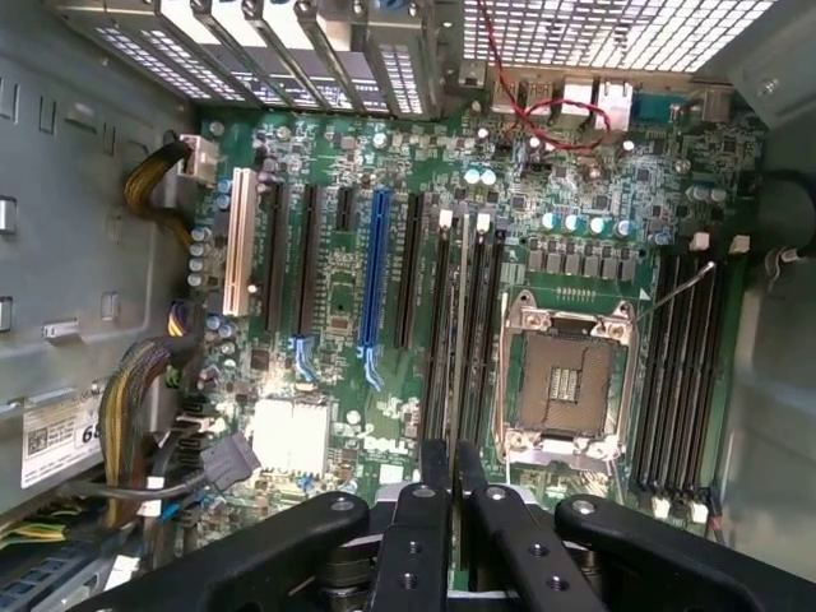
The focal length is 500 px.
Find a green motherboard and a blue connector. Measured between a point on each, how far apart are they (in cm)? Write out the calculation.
Green motherboard: pixel (386, 255), depth: about 29.3 cm
Blue connector: pixel (380, 211), depth: about 28.5 cm
Offset across the image: about 2.5 cm
Depth offset = 29.3 - 28.5 = 0.8 cm
Straight-line distance = sqrt(offset across the image^2 + depth offset^2) = sqrt(2.5^2 + 0.8^2) = 2.6 cm
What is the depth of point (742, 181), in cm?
27.3
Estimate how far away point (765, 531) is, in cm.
24.9
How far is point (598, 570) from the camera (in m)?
0.098
